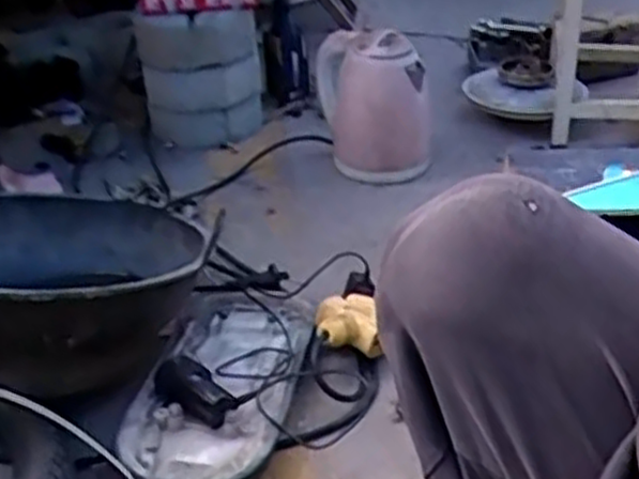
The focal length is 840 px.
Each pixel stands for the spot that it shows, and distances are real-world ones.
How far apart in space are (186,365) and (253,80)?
2.592 feet

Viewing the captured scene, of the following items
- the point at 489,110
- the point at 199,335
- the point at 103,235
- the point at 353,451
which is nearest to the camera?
the point at 353,451

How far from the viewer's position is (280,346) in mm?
942

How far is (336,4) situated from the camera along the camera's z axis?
1.964 m

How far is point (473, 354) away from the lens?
377 mm

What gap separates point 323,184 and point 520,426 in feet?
3.181

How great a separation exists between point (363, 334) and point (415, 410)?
20.18 inches

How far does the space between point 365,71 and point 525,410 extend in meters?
0.952

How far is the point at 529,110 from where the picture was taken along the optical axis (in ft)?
4.682

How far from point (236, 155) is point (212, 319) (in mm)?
488

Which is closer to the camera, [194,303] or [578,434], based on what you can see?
[578,434]

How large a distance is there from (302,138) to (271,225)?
27.8 cm

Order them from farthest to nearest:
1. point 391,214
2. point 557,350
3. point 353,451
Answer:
point 391,214
point 353,451
point 557,350

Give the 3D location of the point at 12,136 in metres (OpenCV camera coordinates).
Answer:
(-0.545, -0.183, 1.504)

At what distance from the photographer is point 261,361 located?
3.011ft

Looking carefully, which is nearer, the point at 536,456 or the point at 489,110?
the point at 536,456

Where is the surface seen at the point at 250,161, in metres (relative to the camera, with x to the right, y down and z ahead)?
(-0.114, -0.129, 1.394)

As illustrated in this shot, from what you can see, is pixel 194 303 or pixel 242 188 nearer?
pixel 194 303

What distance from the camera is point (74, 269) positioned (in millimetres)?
1059

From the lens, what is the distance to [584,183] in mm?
856

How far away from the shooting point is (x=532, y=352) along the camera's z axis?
1.213ft

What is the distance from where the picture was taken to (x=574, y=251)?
38.2cm

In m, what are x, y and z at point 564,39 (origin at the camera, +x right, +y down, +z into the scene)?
(0.389, -0.318, 1.312)
